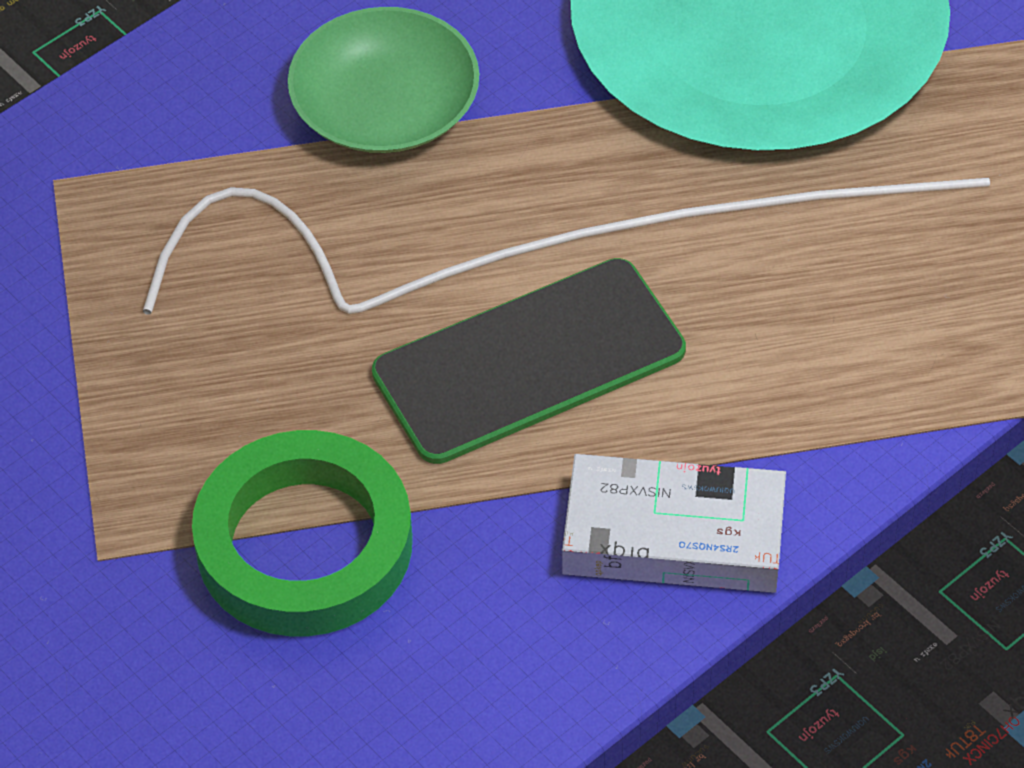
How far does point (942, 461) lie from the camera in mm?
1673

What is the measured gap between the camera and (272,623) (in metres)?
1.61

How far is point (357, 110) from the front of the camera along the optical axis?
181.9 cm

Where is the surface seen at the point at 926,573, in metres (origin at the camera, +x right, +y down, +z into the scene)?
(0.342, 0.157, 2.604)

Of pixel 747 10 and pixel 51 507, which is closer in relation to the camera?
pixel 51 507

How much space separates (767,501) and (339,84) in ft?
1.27

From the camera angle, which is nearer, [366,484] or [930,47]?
[366,484]

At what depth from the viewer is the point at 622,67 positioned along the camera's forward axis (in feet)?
5.98

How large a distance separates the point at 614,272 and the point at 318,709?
12.27 inches

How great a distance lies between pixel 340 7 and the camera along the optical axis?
187.5 centimetres

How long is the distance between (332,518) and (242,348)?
12.4 centimetres

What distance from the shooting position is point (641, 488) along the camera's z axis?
5.365ft

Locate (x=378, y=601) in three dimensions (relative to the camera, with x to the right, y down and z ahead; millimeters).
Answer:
(-68, 112, 1618)

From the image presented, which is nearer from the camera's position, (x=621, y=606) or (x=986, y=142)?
(x=621, y=606)

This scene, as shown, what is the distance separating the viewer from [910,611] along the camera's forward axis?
2582 millimetres

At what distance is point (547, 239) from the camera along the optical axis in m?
1.76

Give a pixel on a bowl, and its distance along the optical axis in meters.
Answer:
[383, 79], 1.833 meters

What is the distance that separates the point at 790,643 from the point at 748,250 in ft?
2.83
